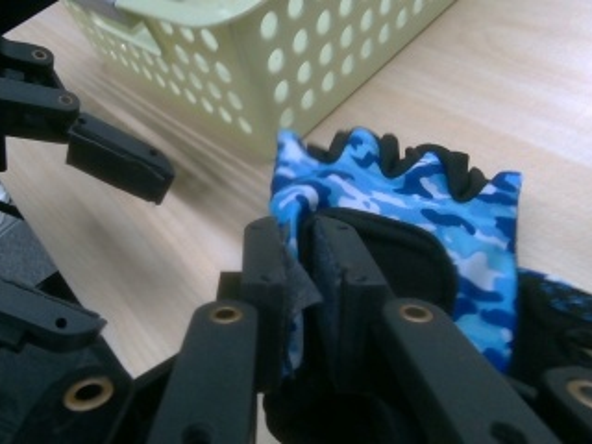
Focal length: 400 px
**the depth at pixel (x=376, y=67) (inches)? Tell me briefly.**
8.9 in or so.

**Does the camera see pixel (x=250, y=135) from a shorter distance than pixel (x=511, y=176)?**
No

**From the camera, how far is pixel (x=160, y=71) (inches)? Answer in a sentence.**
I'd estimate 8.6 in.

**For the log: distance between pixel (x=376, y=67) and pixel (x=515, y=117) (inches)? Tell me briefly.**
approx 2.9 in

**Which object, pixel (x=126, y=283) or pixel (x=356, y=391), has more distance to the camera? Tell me briefly.**
pixel (x=126, y=283)

